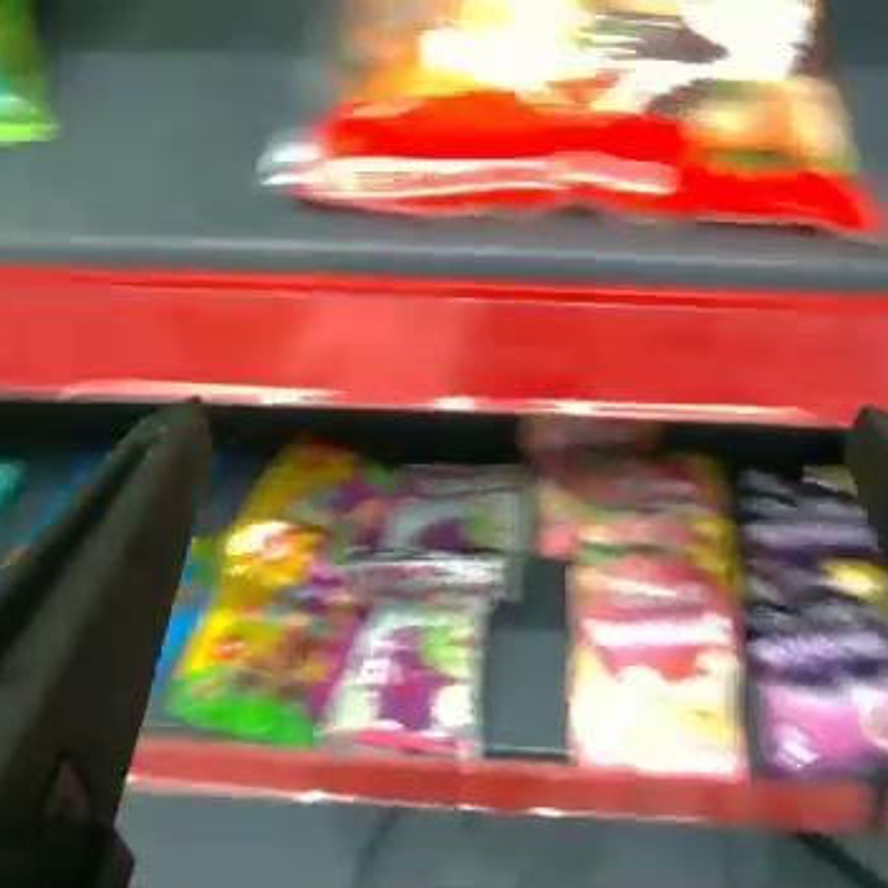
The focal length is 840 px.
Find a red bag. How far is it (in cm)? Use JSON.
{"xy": [589, 114], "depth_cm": 24.0}
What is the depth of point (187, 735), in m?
0.562
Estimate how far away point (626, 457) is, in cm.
69.9
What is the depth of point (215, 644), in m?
0.588
